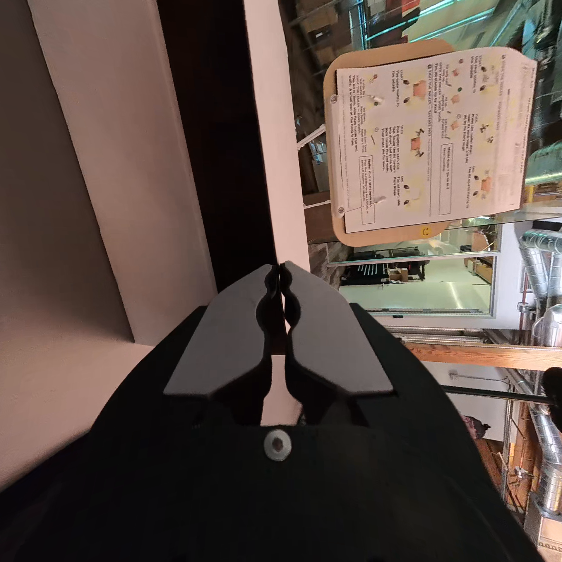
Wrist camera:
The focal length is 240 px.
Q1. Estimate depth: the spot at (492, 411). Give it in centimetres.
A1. 437.3 centimetres.

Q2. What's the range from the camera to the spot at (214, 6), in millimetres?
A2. 116 millimetres.

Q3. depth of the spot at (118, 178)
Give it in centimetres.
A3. 16.9 centimetres.

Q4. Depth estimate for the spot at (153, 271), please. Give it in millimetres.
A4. 181 millimetres.

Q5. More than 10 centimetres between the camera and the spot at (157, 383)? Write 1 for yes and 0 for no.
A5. 0

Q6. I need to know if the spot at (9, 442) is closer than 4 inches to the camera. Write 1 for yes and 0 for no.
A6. 0

